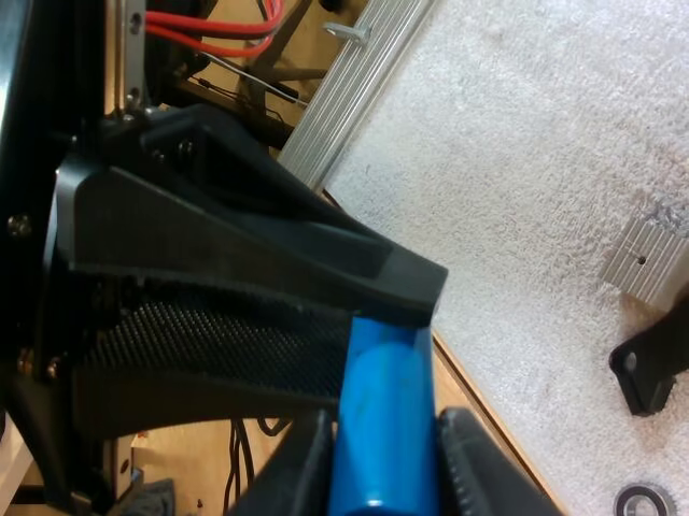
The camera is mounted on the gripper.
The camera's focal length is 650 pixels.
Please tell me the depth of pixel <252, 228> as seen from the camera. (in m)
0.134 m from the camera.
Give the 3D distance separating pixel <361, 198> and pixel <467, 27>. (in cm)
Straight line: 17.5 cm.
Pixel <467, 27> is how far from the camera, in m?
It's 0.558 m away.
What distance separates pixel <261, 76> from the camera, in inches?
92.6 in or so.
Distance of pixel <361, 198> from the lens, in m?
About 0.618 m.
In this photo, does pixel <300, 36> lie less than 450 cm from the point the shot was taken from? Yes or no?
Yes
